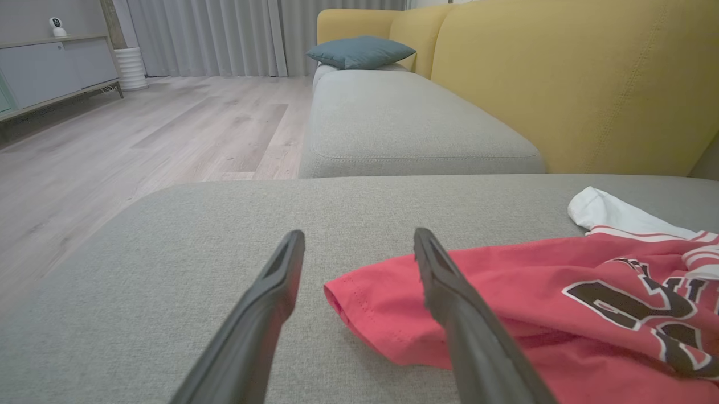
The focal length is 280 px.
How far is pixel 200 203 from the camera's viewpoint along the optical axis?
355mm

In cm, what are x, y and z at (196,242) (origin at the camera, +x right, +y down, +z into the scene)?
(-16.9, 4.2, 28.4)

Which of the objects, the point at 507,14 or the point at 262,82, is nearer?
the point at 507,14

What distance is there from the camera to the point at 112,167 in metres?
1.25

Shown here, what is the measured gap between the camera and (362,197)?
0.36 meters

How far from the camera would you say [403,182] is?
16.23 inches

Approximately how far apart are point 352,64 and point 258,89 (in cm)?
165.4

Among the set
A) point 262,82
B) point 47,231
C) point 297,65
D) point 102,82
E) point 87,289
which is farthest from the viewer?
point 297,65

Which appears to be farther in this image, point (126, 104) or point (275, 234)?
point (126, 104)

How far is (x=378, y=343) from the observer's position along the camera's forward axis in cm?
16.0

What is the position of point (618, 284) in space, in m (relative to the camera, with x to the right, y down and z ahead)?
(0.173, 0.055, 0.178)

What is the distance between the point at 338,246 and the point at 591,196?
29.2 cm

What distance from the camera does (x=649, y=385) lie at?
131mm

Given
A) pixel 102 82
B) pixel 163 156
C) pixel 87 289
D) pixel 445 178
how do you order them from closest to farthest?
pixel 87 289 → pixel 445 178 → pixel 163 156 → pixel 102 82

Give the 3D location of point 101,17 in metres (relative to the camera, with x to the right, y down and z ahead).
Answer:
(-2.386, -1.719, 2.472)

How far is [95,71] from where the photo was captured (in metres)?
2.08

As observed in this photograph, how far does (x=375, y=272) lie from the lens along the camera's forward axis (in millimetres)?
195

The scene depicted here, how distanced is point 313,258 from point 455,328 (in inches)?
7.97

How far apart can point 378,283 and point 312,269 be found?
8.0 centimetres

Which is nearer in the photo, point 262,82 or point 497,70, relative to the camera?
point 497,70

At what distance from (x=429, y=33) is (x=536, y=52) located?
0.93 m

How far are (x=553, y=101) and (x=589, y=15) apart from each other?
179 millimetres

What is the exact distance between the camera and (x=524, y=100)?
0.76 m
